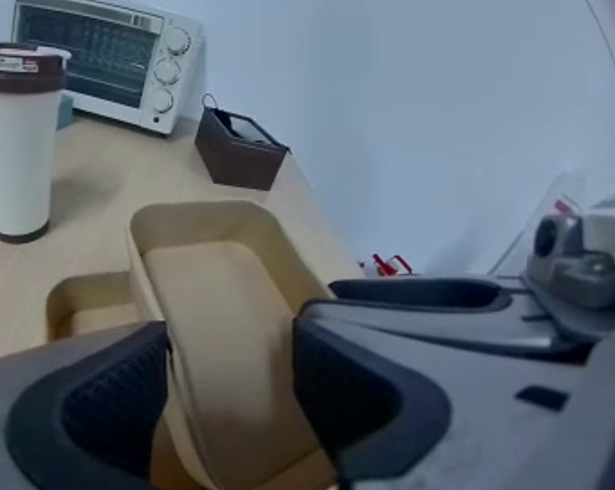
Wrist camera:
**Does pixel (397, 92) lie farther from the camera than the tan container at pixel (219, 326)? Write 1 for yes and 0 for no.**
1

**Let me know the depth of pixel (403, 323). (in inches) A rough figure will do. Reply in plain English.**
Pixel (403, 323) is at a depth of 5 inches.

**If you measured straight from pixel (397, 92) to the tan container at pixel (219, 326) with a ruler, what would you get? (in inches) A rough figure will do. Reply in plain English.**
Between pixel (397, 92) and the tan container at pixel (219, 326), the distance is 39 inches.

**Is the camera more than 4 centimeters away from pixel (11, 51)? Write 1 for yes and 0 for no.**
1

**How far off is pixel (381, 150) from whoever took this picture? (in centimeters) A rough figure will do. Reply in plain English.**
The estimated depth of pixel (381, 150) from the camera is 99 centimeters.

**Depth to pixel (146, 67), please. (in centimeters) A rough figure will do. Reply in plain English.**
The distance between the lens and pixel (146, 67) is 39 centimeters.

